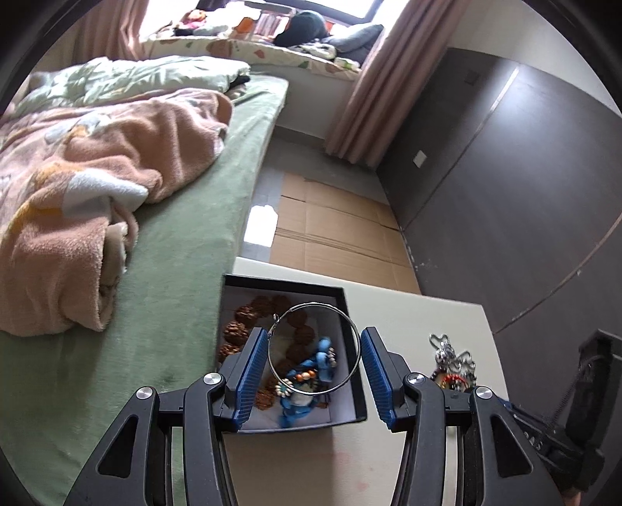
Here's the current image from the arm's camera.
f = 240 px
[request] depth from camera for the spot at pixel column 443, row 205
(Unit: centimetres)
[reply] 96.2
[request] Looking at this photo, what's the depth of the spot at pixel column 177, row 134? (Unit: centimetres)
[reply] 27.2
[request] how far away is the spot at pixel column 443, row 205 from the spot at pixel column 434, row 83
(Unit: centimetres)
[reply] 90.6
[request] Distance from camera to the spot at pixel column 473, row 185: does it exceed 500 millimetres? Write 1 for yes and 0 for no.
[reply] 1
